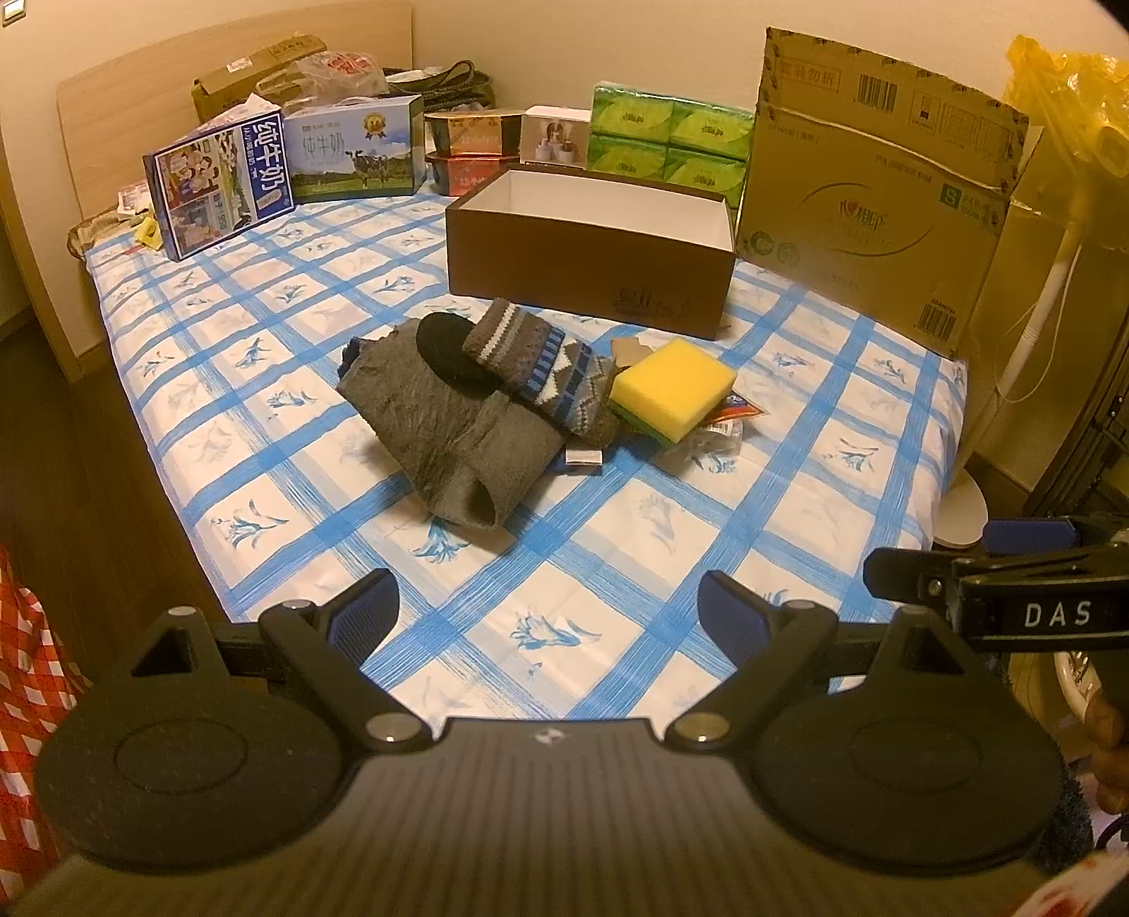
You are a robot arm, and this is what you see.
**gripper aperture needed for the yellow sponge, in millimeters? Roughly is fine. Reply in plain English.**
Roughly 78 millimetres.

**Who's closer to the camera, the patterned grey-and-blue sock or the large cardboard carton? Reply in plain English.**
Closer: the patterned grey-and-blue sock

**Given the open brown box and the blue-checked bed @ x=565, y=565, return the one farther from the camera. Reply in plain English.**
Farther: the open brown box

